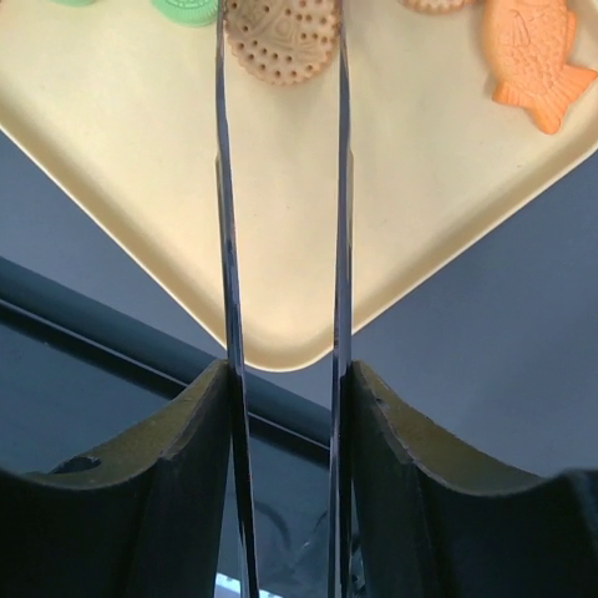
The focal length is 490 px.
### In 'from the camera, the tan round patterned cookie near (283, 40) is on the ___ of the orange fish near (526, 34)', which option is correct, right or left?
left

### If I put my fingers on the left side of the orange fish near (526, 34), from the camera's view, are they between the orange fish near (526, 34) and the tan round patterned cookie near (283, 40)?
yes

